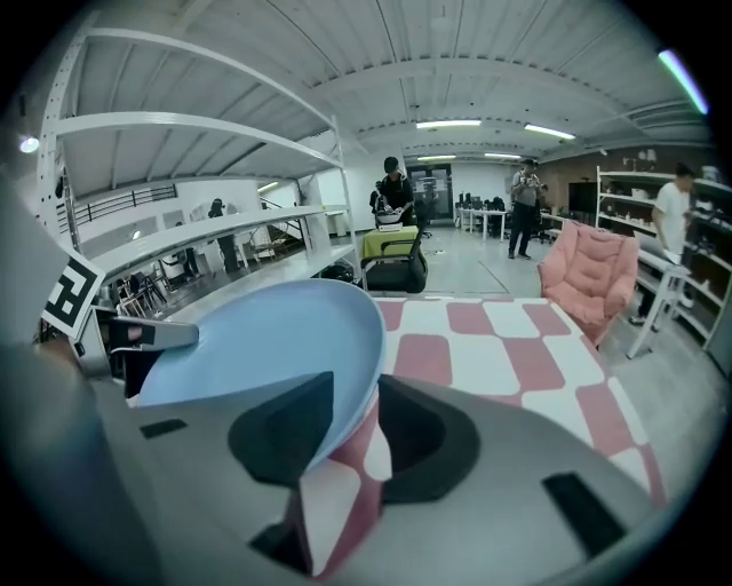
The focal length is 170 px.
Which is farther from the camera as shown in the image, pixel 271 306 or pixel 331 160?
pixel 331 160

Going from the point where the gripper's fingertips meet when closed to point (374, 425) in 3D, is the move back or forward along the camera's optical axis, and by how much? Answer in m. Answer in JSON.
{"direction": "forward", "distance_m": 0.025}

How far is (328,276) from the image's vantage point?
1.844 m

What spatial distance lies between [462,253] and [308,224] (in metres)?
2.792

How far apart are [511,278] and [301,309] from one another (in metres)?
2.673

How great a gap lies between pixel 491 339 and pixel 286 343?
26.3 centimetres

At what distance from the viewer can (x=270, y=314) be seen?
0.201 metres

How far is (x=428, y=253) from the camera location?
3174 mm

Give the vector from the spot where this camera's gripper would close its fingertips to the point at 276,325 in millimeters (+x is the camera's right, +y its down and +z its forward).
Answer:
(-91, -12, 94)

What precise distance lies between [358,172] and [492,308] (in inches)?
218.27

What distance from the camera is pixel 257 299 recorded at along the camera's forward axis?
0.660 ft

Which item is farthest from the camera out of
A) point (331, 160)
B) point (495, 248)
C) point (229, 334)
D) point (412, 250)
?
point (495, 248)

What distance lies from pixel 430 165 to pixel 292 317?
6272 millimetres

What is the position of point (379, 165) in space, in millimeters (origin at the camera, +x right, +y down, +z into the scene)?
(677, -3662, 4292)

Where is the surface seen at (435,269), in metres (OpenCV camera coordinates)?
(1.195, -0.344, 2.445)

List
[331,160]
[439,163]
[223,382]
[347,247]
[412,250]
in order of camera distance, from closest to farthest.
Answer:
1. [223,382]
2. [412,250]
3. [331,160]
4. [347,247]
5. [439,163]

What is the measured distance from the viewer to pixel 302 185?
1.721 meters

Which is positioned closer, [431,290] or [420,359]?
[420,359]

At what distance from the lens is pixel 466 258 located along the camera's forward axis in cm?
269.4

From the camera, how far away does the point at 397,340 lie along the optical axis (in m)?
0.225

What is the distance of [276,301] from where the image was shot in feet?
0.683

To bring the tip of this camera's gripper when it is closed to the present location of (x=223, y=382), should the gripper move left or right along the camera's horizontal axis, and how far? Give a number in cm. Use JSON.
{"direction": "left", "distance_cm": 15.4}

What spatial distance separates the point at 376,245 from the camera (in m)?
2.004

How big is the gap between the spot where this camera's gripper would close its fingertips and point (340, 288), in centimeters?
11.0

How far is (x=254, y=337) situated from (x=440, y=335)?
0.787 feet

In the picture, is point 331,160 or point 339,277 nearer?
point 331,160

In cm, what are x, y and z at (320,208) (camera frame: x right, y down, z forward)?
(-25.5, -61.3, 118.0)
